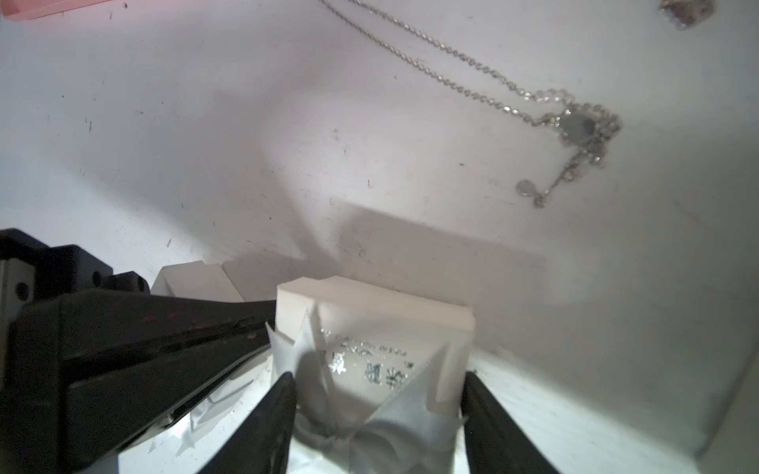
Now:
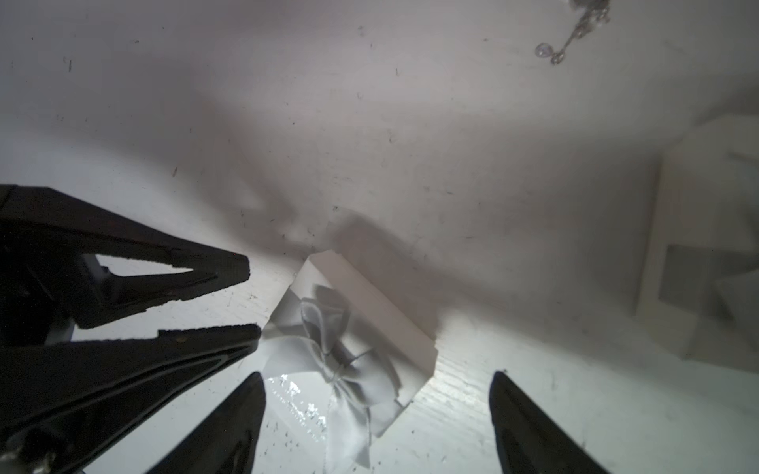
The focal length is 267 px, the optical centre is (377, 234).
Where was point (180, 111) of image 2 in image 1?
[174, 185]
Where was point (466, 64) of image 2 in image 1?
[440, 189]
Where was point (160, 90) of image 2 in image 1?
[159, 161]
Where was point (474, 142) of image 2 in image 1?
[444, 276]
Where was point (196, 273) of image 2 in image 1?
moved
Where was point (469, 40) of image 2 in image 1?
[444, 163]
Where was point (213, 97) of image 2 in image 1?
[201, 176]
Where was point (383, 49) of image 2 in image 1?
[356, 157]
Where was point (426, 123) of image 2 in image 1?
[395, 244]
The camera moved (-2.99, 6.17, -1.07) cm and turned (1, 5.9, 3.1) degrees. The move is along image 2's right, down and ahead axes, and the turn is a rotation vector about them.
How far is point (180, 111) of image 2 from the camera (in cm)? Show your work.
Same point in image 1: (174, 185)
Lens distortion: small, but non-square pixels can throw off triangulation
Depth by eye ≈ 19.5 cm
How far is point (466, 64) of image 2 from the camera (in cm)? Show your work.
Same point in image 1: (440, 189)
Lens distortion: small, but non-square pixels can throw off triangulation
Depth by eye ≈ 13.4 cm
